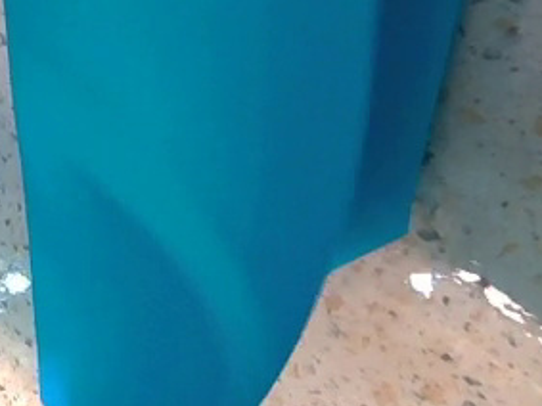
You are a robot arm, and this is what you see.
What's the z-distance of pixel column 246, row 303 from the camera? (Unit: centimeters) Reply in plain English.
The estimated depth of pixel column 246, row 303 from the camera is 13 centimeters.
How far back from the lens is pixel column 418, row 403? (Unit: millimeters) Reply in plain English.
Seen from the camera, pixel column 418, row 403 lies at a depth of 124 millimeters.
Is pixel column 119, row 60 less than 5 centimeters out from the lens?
no
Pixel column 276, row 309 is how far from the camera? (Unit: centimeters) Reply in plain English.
The z-distance from the camera to pixel column 276, row 309 is 13 centimeters.
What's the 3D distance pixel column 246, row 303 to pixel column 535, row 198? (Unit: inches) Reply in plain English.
Pixel column 246, row 303 and pixel column 535, row 198 are 2 inches apart.
